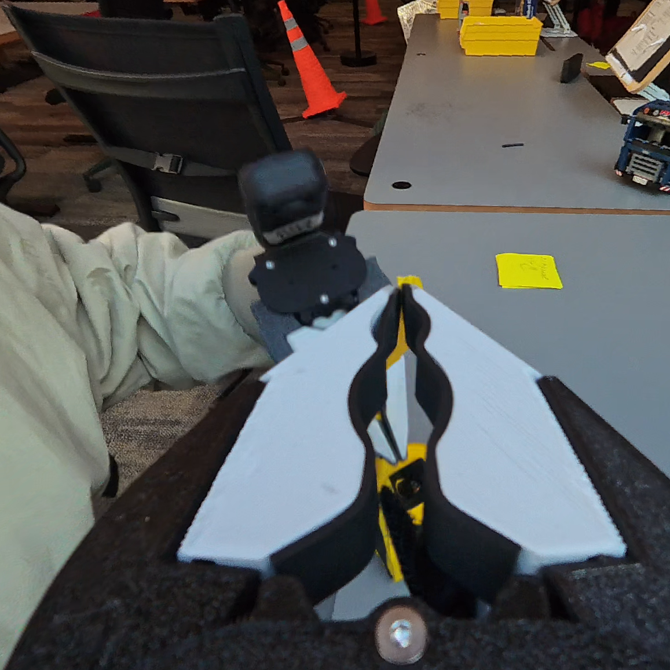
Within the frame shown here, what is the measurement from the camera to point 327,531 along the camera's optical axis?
0.068 metres

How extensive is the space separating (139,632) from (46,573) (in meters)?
0.335

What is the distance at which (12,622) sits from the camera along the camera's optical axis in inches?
12.34

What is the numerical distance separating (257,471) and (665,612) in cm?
6.0

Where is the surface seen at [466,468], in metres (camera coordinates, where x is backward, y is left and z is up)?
(-0.073, -0.022, -0.022)

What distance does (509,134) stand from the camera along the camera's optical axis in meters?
0.995

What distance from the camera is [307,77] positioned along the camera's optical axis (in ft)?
11.113

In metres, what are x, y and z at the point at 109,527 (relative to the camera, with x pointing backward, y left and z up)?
(-0.073, 0.031, -0.028)

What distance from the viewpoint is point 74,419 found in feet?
1.256

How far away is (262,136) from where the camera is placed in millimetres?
825

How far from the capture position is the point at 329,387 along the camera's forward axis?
0.094 meters

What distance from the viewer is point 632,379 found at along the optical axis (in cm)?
43.6

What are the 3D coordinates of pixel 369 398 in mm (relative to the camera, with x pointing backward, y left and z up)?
(-100, -8, -14)

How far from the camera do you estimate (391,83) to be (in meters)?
4.071
